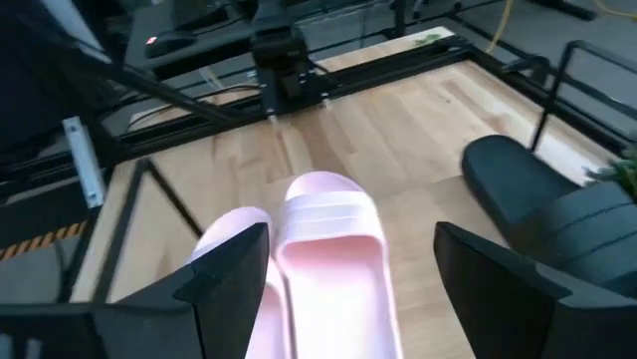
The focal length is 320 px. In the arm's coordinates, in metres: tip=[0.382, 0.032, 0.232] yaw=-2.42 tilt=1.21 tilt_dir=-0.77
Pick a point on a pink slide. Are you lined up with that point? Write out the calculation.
Pink slide: pixel (332, 253)
Where the gripper would land if lowered vertically: below the picture
Gap right in the picture ≈ -0.033 m
Gap up in the picture ≈ 0.103 m
Picture right, in the arm's axes = (cos(yaw), sin(yaw)) = (cos(-2.42), sin(-2.42)) = (-0.751, -0.661)
Picture up, in the arm's axes = (-sin(yaw), cos(yaw)) = (0.661, -0.751)
Move = gap right * picture right + gap up * picture up = -0.033 * (-0.751, -0.661) + 0.103 * (0.661, -0.751) = (0.093, -0.056) m
Goal = tip + move = (0.382, 0.032) + (0.093, -0.056) = (0.475, -0.024) m
Length of the move = sqrt(0.093^2 + (-0.056)^2) = 0.109 m
Lined up (within 0.02 m)? 0.109 >= 0.02, so no
